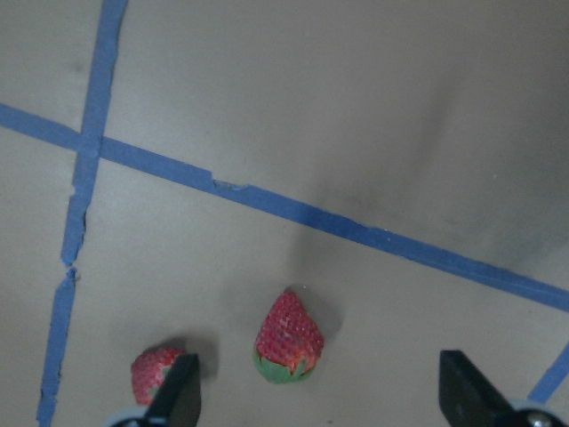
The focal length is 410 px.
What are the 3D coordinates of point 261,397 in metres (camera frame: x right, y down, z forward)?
(-0.013, 0.097, 0.221)

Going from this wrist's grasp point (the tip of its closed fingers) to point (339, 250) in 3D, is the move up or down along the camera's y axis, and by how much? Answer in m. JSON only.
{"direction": "up", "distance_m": 0.042}

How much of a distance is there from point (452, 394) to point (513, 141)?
101mm

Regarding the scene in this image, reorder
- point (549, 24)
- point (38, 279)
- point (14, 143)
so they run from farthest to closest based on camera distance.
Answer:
point (38, 279), point (14, 143), point (549, 24)

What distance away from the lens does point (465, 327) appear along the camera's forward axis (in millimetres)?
198

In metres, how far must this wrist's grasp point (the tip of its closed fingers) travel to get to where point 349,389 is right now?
0.067

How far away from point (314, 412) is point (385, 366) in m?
0.047

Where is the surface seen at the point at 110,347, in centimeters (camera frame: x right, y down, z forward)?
(-9.1, 6.9, 21.5)

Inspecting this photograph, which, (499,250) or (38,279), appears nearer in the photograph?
(499,250)

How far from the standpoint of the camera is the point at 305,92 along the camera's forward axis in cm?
16.6

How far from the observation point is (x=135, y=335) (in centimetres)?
21.2

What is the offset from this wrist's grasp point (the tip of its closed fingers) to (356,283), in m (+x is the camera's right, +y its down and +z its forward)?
(0.021, -0.026, 0.033)

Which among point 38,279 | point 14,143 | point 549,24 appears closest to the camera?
point 549,24

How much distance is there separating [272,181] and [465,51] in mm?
91

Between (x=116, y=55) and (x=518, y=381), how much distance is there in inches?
9.45

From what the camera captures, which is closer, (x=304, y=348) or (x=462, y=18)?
(x=462, y=18)

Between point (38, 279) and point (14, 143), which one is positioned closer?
point (14, 143)

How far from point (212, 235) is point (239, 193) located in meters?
0.024

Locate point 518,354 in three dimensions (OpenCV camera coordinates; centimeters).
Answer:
(11.4, 6.8, 20.1)

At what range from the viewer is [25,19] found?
163 mm

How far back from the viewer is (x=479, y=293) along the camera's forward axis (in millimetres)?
191

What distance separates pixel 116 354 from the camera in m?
0.216

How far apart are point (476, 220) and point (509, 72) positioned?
6.1cm

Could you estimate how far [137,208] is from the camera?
187mm

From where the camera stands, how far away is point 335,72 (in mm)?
163

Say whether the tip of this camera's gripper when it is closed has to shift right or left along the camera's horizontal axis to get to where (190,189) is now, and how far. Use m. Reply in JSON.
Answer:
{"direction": "left", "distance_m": 0.054}

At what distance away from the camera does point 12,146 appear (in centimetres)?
18.1
